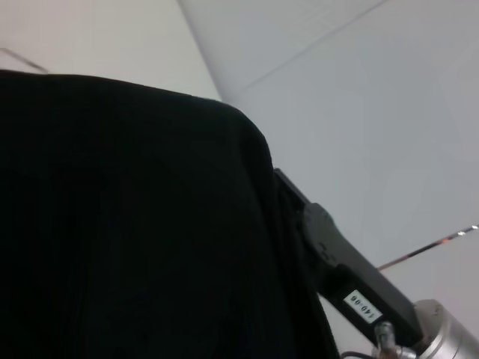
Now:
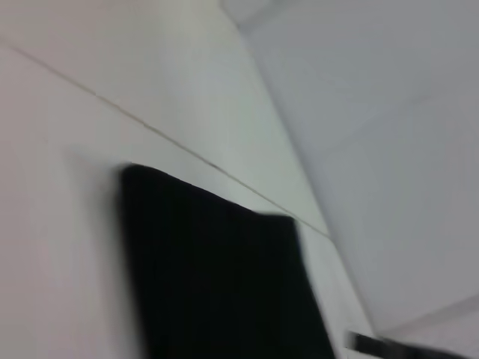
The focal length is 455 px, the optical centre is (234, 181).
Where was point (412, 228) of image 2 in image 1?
[351, 158]
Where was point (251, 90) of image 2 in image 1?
out of view
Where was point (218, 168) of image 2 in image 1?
[28, 61]
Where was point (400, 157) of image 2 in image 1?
[333, 70]
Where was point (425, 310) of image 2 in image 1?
[370, 258]
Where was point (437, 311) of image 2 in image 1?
[384, 258]
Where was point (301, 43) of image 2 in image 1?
out of view
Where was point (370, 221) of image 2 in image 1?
[301, 153]
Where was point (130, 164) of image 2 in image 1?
out of view
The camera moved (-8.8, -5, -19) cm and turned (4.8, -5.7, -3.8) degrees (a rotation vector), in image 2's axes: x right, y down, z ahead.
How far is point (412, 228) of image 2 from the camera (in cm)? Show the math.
In image 1: (351, 158)
Lens distortion: small
Corrected for the turn = (351, 158) rotated by (-4.8, 5.7, 3.8) degrees = (401, 206)
Parallax in y = 206 - 228 = -22 px
Pixels from centre = 206 - 181 = 25 px
Depth = (focal length × move down - pixels from centre × move ahead) / parallax = (455 × (-5) - 25 × (-19)) / (-22) = (-2275 - (-475)) / (-22) = -1800 / (-22) = 81.8 cm
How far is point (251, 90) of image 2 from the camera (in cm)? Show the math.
In image 1: out of view, so can't triangulate
Estimated depth ≈ 86.9 cm
